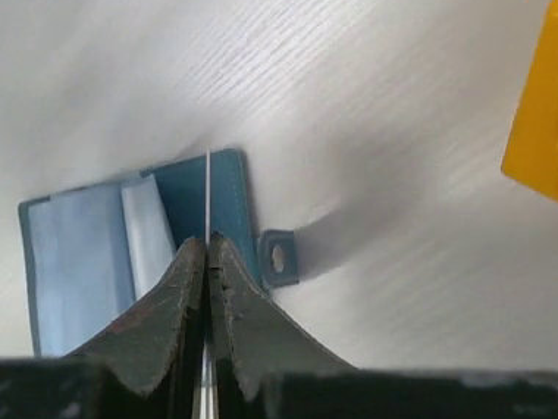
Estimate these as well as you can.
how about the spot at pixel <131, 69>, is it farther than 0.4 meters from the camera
no

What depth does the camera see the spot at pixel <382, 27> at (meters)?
Depth: 0.216 meters.

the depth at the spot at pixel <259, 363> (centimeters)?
Close to 7.5 centimeters.

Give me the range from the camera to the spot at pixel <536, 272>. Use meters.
0.199 meters, roughly.

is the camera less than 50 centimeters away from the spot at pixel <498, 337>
yes

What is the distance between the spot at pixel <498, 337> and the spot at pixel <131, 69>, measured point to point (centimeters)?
roughly 20.0 centimeters

